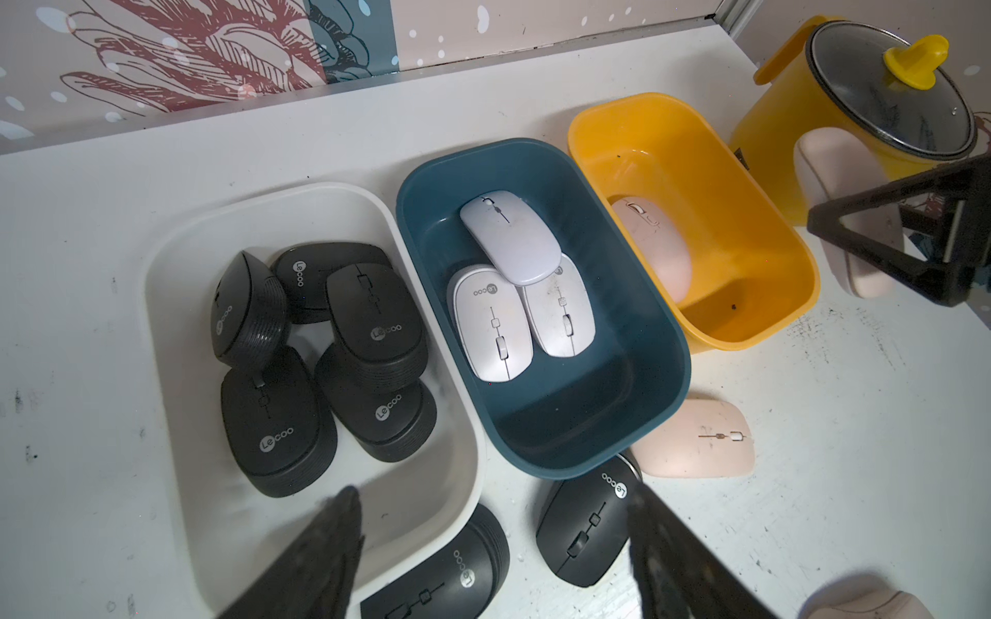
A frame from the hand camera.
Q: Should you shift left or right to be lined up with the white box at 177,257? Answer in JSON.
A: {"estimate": "left"}
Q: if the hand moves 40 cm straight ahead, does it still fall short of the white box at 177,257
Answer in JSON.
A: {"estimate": false}
